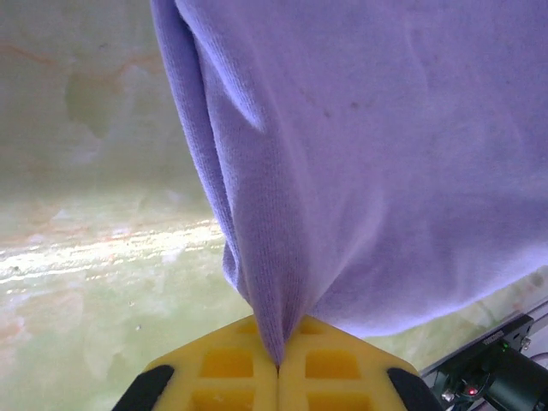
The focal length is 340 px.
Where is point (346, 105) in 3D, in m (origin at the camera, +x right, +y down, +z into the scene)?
(0.034, -0.047, 0.159)

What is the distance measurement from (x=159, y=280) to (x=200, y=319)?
33 millimetres

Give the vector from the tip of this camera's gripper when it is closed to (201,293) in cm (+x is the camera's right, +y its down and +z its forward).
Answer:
(-3.5, 1.2, 6.3)

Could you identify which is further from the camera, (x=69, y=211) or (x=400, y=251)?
(x=400, y=251)

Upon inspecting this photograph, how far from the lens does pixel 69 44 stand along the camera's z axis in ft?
0.333

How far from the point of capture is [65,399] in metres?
0.140

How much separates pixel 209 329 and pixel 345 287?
7.4 cm

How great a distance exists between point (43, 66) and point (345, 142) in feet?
0.401

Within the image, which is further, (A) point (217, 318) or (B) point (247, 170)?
(A) point (217, 318)

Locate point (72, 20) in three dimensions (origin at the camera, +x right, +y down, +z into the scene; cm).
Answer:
(-6.1, -5.5, 10.0)

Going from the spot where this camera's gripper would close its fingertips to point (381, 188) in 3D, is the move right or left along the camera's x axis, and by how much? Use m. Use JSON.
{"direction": "right", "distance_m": 0.056}

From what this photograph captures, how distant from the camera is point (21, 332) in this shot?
12.2 cm

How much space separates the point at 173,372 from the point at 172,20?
0.097m

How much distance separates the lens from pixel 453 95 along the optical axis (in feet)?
0.639

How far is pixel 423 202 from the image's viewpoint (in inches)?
7.83

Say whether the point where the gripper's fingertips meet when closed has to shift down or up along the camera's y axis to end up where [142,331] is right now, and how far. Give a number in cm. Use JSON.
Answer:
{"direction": "down", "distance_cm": 2.6}

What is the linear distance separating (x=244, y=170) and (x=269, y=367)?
45 millimetres

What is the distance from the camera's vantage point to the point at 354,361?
67 millimetres

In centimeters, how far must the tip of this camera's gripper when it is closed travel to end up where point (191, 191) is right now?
6.6

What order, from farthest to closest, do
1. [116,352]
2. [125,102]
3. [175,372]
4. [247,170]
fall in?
1. [116,352]
2. [125,102]
3. [247,170]
4. [175,372]

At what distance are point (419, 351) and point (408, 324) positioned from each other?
0.430 feet

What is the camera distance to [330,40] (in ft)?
0.472

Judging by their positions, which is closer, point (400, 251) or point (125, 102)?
point (125, 102)

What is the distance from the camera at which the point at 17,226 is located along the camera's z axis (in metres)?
0.110

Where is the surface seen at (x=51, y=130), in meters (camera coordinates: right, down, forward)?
(-0.071, -0.024, 0.106)

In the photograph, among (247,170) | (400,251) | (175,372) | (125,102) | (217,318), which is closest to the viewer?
(175,372)

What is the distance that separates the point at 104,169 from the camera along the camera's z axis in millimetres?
118
